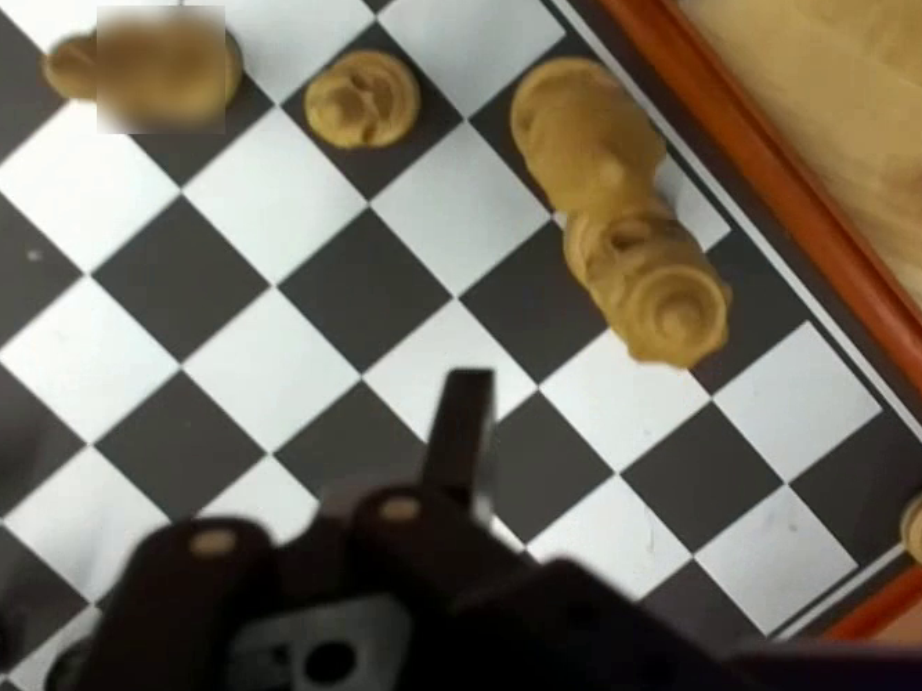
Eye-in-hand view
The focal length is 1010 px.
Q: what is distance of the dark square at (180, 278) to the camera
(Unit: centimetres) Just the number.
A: 31.0
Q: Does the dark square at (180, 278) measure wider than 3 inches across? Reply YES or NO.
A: NO
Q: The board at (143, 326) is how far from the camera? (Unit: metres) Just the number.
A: 0.313
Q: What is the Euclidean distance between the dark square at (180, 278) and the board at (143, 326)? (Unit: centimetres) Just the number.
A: 2.0
